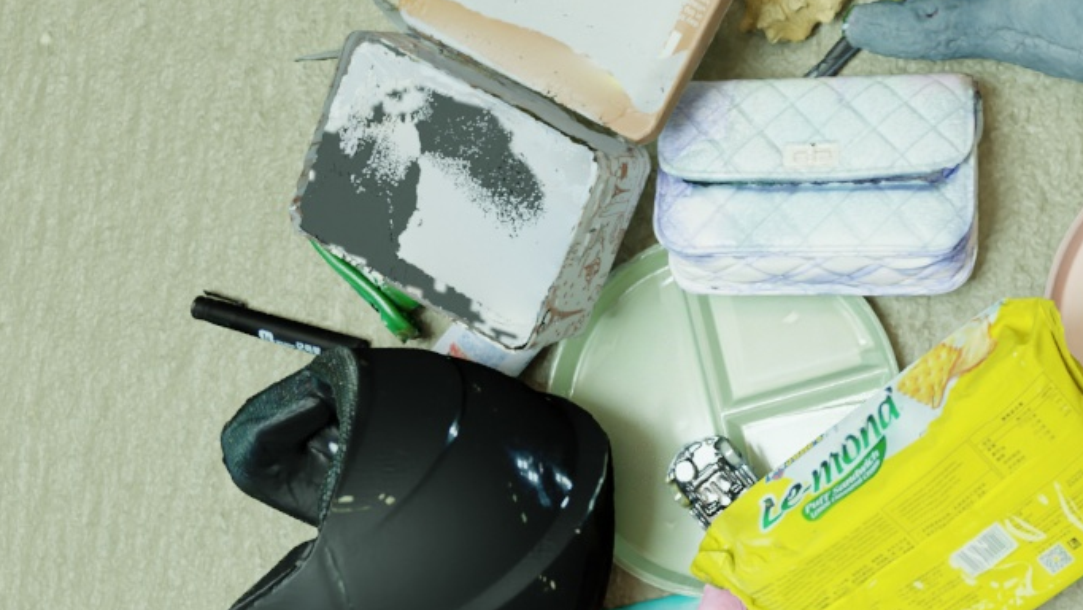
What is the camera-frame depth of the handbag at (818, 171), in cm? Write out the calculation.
Opposite edges: (656, 183), (978, 183)
Real size across the line of sight ~ 19.3 cm
Size in the image = 978 - 656 = 322 px
Focal length ~ 1460 px
Distance from the camera = focal length * real size / size in the image = 1460 * 19.3 / 322 = 87.5 cm
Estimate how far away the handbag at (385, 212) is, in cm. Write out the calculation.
Opposite edges: (345, 124), (529, 221)
Real size across the line of sight ~ 13.5 cm
Size in the image = sqrt((529 - 345)**2 + (221 - 124)**2) = 208 px
Distance from the camera = focal length * real size / size in the image = 1460 * 13.5 / 208 = 94.8 cm
